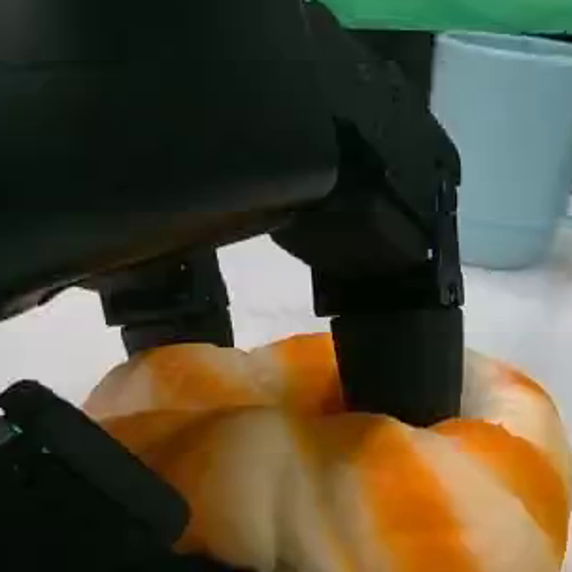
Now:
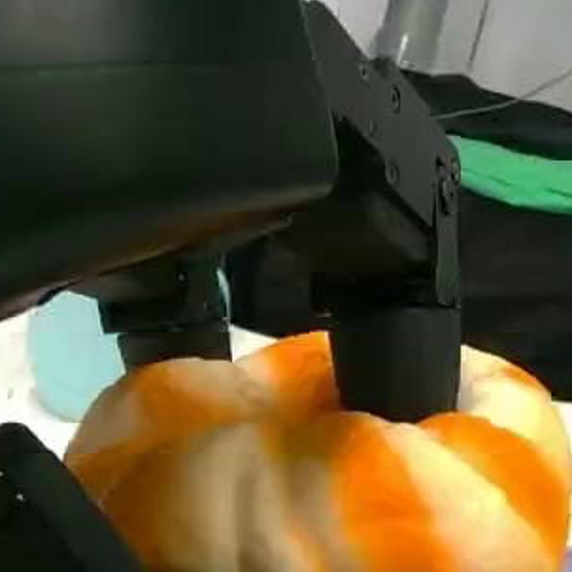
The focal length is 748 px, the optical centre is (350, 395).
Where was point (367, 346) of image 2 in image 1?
moved
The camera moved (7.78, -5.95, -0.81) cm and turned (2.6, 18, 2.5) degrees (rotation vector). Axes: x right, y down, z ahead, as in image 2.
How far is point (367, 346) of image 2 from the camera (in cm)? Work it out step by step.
Match in image 1: it moved, so can't triangulate
Depth ~ 12.8 cm
